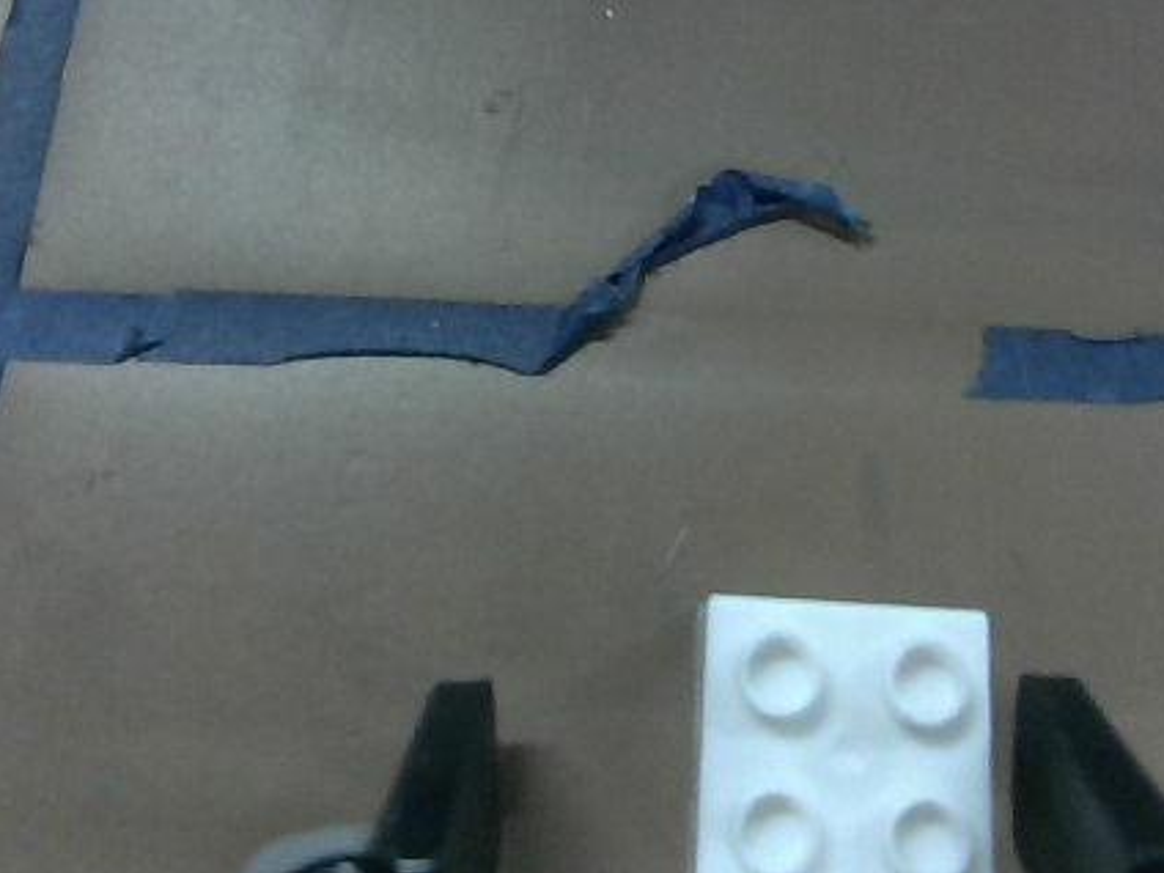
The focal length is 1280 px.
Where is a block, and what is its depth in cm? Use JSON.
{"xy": [846, 709], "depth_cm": 14.2}
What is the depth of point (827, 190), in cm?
18.1
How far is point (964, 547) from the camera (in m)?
0.165
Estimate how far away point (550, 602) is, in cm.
16.2
